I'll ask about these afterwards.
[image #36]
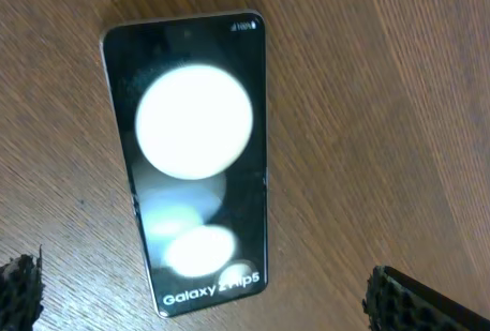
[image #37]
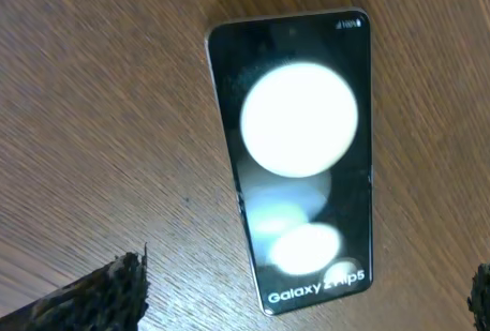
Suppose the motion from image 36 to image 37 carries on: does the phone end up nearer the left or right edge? Right.
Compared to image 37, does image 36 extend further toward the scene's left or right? Right.
